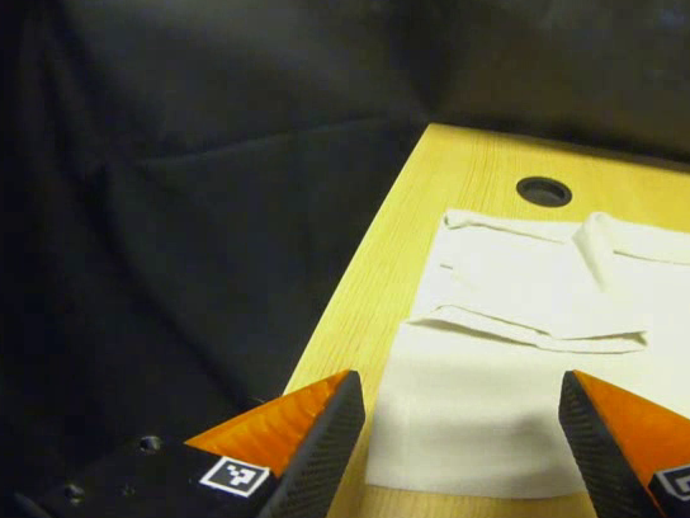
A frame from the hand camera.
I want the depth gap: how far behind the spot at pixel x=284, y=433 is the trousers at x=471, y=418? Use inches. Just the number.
3
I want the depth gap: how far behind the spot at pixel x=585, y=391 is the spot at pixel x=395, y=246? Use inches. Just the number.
8
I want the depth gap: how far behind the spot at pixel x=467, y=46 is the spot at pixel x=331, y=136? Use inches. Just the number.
3
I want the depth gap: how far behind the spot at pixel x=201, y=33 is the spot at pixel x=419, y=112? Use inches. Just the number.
3
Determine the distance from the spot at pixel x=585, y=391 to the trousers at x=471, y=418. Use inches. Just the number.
3
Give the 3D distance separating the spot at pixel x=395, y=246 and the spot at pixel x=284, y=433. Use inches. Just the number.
9
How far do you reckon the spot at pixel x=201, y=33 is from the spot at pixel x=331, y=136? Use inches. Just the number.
7
